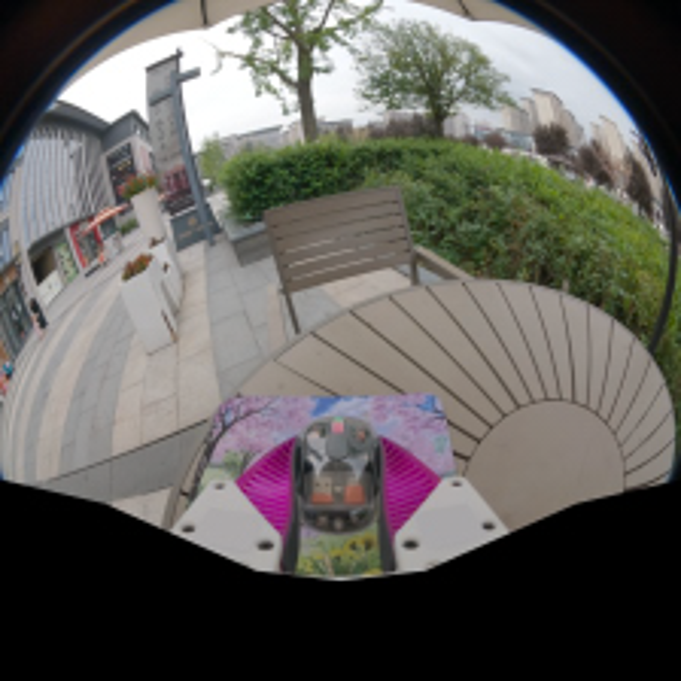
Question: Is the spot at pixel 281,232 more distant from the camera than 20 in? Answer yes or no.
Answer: Yes.

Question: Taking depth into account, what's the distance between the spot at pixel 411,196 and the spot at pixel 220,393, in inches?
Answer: It's about 86.6 in.

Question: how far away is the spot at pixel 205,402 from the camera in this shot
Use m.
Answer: The spot at pixel 205,402 sits about 1.344 m away.

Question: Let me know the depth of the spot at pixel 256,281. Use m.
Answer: Maybe 2.417 m.

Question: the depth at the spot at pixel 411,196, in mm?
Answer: It's roughly 2096 mm from the lens.

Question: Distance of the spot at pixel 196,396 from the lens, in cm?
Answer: I'd say 138.3 cm.

